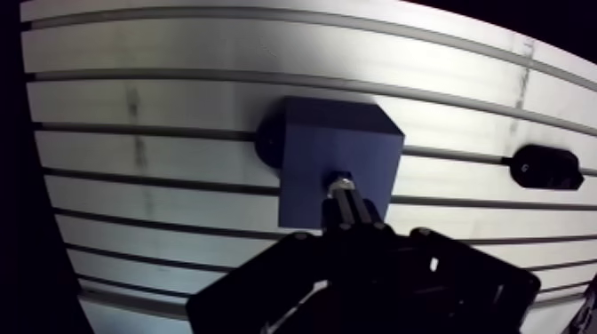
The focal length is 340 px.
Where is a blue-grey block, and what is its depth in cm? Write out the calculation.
Position in the image: (343, 137)
Opposite edges: (282, 162), (397, 166)
Size in pixels = √((397 − 282)² + (166 − 162)²) = 115 px
Physical size ≈ 7.4 cm
Depth = focal length × physical size ÷ size in pixels = 340 × 7.4 ÷ 115 = 21.9 cm
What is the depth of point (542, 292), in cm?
38.6
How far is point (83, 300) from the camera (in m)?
0.364
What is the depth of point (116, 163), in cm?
29.0
